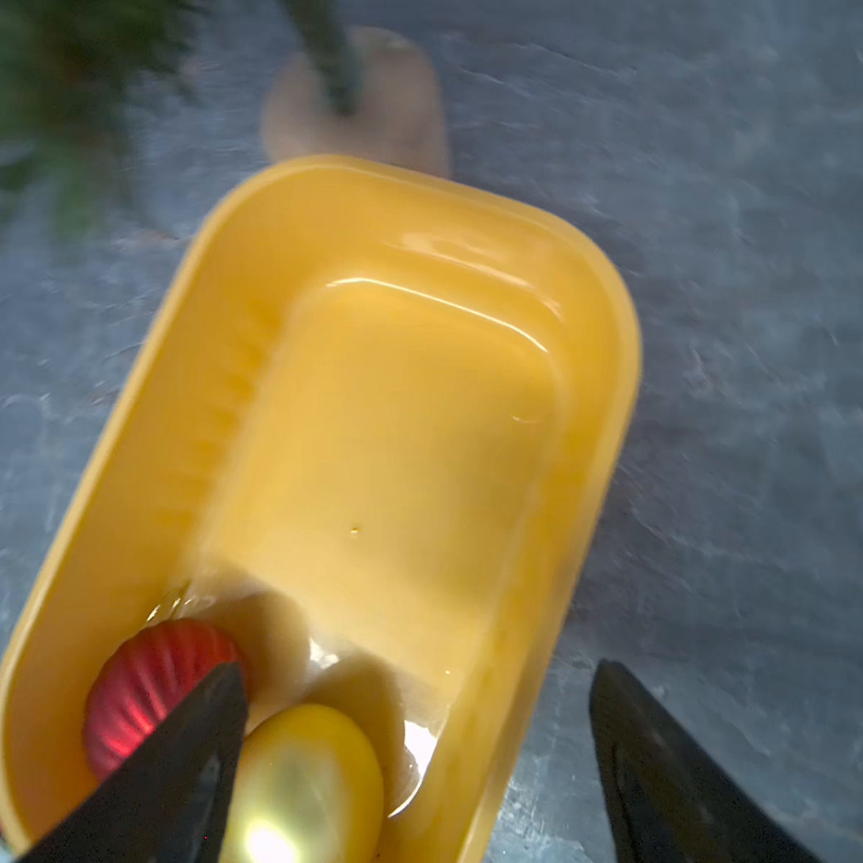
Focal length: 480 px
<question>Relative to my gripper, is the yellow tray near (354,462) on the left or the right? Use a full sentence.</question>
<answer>Relative to the end effector, the yellow tray near (354,462) falls on the left.</answer>
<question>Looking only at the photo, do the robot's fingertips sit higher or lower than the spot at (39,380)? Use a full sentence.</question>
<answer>The robot's fingertips are lower in the photo.</answer>
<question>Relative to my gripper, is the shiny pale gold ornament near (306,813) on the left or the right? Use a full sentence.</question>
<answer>Relative to the end effector, the shiny pale gold ornament near (306,813) falls on the left.</answer>
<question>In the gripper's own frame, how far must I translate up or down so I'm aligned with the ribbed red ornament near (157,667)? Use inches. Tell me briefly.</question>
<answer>Move 2.6 inches down.</answer>
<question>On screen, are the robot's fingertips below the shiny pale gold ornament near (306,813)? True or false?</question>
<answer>False.</answer>
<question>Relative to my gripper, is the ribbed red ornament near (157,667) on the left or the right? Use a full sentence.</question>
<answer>Relative to the end effector, the ribbed red ornament near (157,667) falls on the left.</answer>
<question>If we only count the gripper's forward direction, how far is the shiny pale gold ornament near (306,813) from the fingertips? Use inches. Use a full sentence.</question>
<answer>Along the tool axis, the shiny pale gold ornament near (306,813) sits beyond the tool tip by 1.0 inches.</answer>
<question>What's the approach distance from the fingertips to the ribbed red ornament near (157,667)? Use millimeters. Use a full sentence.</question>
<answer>Depth-wise, along the approach, the ribbed red ornament near (157,667) lies in front of the fingers by 56 millimeters.</answer>
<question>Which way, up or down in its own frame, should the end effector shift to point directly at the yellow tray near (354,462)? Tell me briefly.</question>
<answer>Shift down.</answer>
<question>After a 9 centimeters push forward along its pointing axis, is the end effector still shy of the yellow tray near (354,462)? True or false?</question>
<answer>true</answer>
